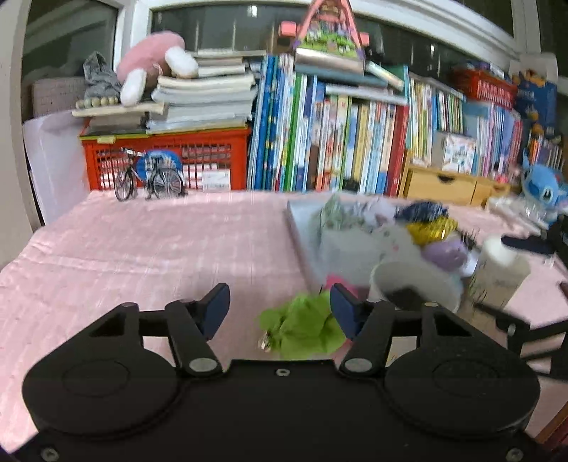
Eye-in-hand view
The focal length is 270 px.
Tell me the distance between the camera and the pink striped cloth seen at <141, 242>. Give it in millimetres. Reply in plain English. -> The distance from the camera to the pink striped cloth seen at <141, 242> comes out to 355 millimetres.
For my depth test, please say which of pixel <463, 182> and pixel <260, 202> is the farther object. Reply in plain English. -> In this photo, of pixel <463, 182> and pixel <260, 202>, the more distant one is pixel <463, 182>.
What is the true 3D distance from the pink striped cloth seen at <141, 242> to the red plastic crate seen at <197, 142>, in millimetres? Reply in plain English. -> The actual distance between the pink striped cloth seen at <141, 242> and the red plastic crate seen at <197, 142> is close to 233 millimetres.
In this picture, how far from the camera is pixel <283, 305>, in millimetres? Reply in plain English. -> Pixel <283, 305> is at a depth of 272 millimetres.
